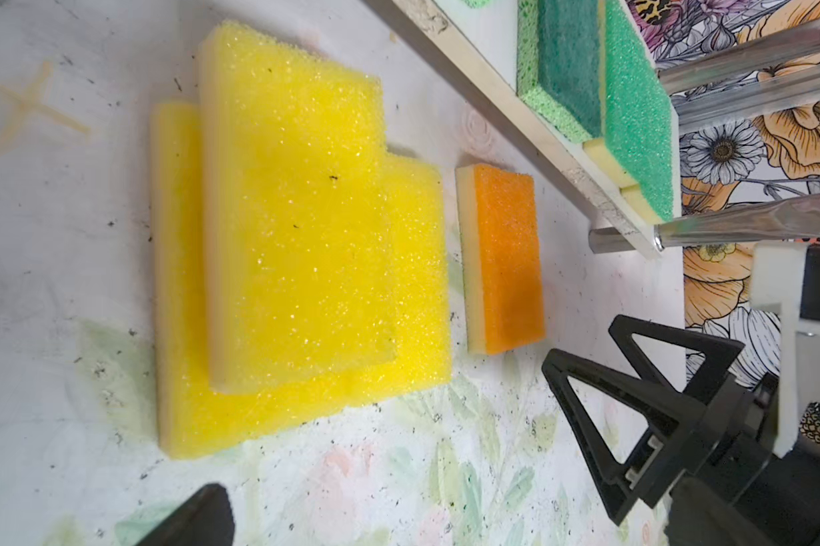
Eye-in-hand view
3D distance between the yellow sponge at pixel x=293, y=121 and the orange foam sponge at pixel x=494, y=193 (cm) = 16
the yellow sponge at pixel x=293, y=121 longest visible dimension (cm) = 11
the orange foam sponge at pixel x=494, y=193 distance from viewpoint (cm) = 30
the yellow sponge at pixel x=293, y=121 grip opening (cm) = 7
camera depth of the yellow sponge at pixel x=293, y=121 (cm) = 16
